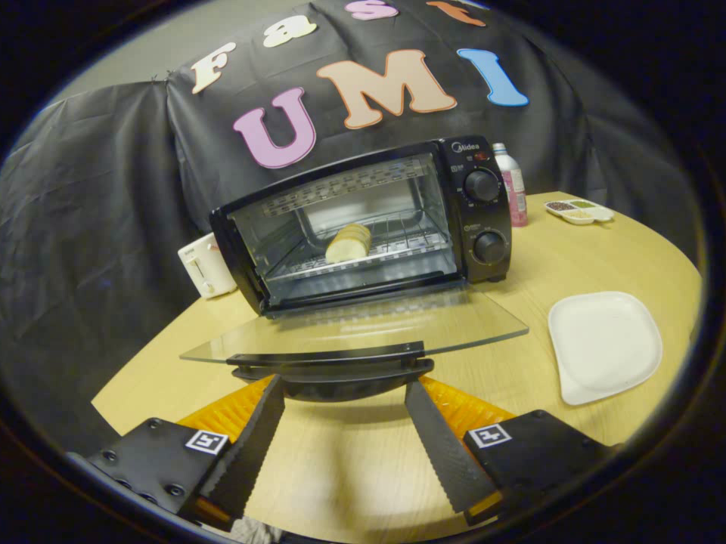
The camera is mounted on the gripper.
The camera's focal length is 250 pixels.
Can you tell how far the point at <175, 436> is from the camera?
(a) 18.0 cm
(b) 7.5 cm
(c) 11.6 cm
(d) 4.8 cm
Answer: (d)
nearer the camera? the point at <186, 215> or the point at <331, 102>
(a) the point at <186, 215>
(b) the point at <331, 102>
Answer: (b)
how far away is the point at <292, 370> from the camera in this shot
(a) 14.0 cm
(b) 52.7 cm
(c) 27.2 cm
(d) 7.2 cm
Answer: (a)
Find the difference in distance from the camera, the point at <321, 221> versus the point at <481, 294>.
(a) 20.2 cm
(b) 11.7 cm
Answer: (a)
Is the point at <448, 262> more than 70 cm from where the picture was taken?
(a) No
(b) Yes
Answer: (a)
